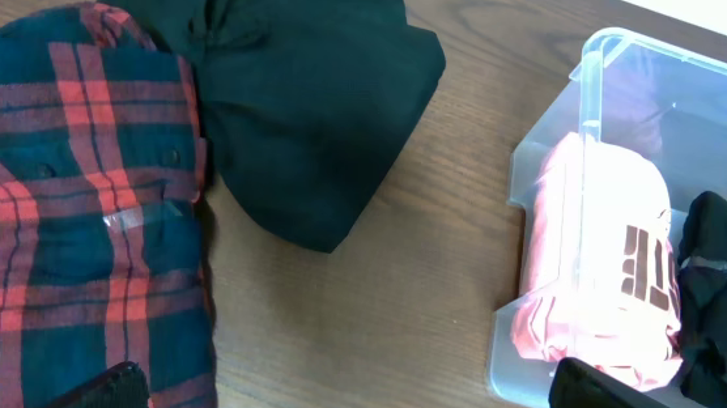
(1) Side of the plaid shirt seen at x=63, y=148 with respect to the end effector: left or right?
Solution: It's left for the plaid shirt seen at x=63, y=148.
(2) how far do the fingers have to go forward to get to the plaid shirt seen at x=63, y=148
I need it in centimeters.
Solution: 19.3cm from the fingertips.
(3) Relative to where the hand is now, is the container seen at x=653, y=100 left or right?
Solution: Hmm, right.
(4) Is the gripper going to be short of the container seen at x=653, y=100 even after moving 64cm in the direction it points?
Solution: no
